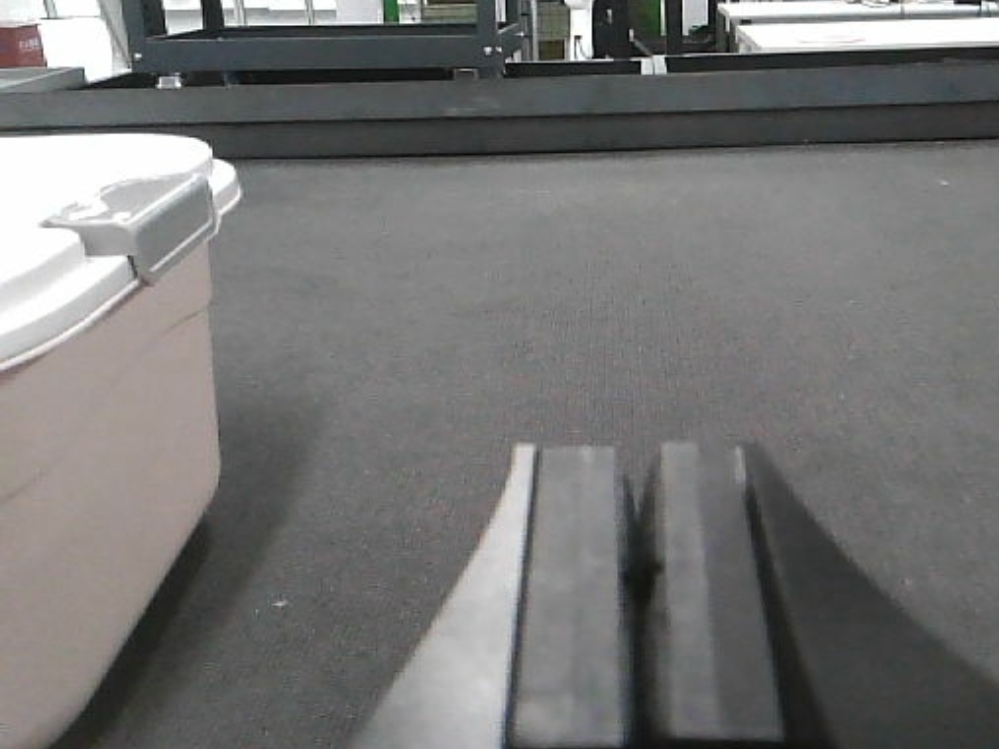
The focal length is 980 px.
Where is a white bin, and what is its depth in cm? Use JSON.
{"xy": [107, 376], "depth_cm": 29.5}
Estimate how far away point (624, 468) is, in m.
0.43
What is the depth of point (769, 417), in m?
0.47
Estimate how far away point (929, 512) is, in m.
0.39
